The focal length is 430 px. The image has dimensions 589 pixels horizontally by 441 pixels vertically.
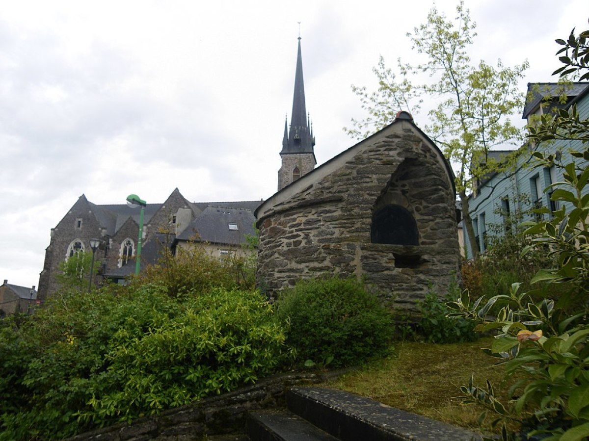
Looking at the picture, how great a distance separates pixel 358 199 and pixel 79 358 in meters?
4.72

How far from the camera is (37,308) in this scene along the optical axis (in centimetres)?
650

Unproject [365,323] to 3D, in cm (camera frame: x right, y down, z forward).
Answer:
(90, 131, 543)

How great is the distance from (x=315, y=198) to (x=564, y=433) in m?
6.17

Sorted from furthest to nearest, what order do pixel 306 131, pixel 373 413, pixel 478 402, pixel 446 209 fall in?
1. pixel 306 131
2. pixel 446 209
3. pixel 373 413
4. pixel 478 402

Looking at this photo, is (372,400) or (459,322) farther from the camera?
(459,322)

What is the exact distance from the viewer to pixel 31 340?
5.47 m

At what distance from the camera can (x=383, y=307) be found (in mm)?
6551

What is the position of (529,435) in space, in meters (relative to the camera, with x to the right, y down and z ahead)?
(1.02, 0.93, 1.86)

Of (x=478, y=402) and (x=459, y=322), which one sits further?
(x=459, y=322)

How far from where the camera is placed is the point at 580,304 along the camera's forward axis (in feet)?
9.67

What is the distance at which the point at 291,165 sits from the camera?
4978 centimetres

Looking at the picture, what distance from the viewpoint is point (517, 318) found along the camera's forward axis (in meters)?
2.19

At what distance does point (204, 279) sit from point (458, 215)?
5707 millimetres

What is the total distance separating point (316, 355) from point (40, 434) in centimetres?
311

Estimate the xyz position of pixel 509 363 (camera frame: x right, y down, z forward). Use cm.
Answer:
(91, 61, 181)

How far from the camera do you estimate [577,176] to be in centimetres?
204

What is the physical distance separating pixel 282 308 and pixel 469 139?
1148 cm

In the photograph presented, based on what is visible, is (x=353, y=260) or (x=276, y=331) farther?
(x=353, y=260)

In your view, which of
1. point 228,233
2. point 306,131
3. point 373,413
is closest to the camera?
point 373,413

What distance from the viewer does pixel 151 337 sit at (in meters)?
4.91

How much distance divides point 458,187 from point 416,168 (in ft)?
26.6

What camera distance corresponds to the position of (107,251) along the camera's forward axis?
150ft
